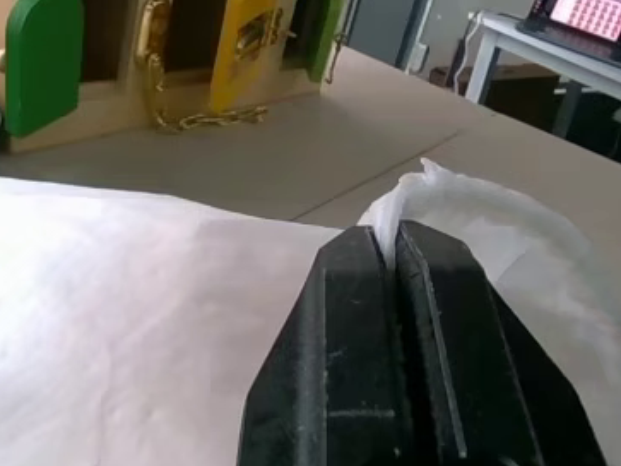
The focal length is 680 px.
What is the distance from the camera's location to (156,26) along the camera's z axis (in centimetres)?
38.7

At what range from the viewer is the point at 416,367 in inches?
2.63

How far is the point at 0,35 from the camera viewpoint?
33.3 cm

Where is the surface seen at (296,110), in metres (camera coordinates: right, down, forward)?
(-0.012, -0.097, 0.529)

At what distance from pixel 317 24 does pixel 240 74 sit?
0.110m

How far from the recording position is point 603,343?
0.109 meters

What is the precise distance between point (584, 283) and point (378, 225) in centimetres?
4.0

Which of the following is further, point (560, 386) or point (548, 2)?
point (548, 2)

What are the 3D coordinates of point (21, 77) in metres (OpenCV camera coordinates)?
(-0.139, -0.075, 0.320)

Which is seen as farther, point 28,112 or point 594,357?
point 28,112

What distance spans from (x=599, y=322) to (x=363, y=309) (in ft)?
0.190

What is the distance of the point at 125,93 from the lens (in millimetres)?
403

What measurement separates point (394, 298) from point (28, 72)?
0.983ft

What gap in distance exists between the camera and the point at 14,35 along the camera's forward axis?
30.8cm

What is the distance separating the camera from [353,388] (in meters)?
0.061

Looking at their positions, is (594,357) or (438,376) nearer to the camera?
(438,376)

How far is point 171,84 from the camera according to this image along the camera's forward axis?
1.370ft

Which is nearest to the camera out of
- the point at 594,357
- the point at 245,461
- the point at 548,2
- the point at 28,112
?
the point at 245,461

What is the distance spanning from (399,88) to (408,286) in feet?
2.033

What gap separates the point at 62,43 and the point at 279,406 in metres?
0.315

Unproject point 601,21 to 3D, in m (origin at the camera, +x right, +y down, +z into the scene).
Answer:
(0.630, -0.460, 1.426)

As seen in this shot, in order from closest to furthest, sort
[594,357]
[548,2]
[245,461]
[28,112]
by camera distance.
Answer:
1. [245,461]
2. [594,357]
3. [28,112]
4. [548,2]

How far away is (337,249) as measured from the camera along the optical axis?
8.4 cm
